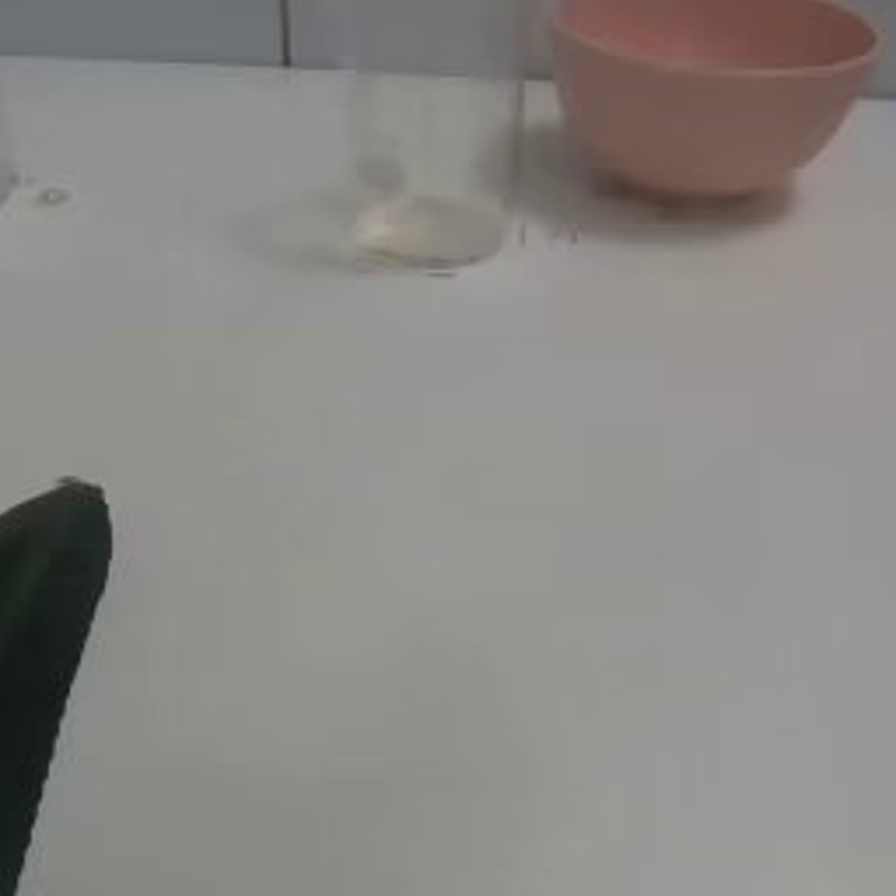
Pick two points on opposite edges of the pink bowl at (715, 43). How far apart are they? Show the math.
Physical size: about 12.8 cm
Edge pixels: (558, 85), (862, 85)
Apparent size = 862 - 558 = 304 px
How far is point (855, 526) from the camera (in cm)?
35.6
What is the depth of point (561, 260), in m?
0.487
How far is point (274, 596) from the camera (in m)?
0.324
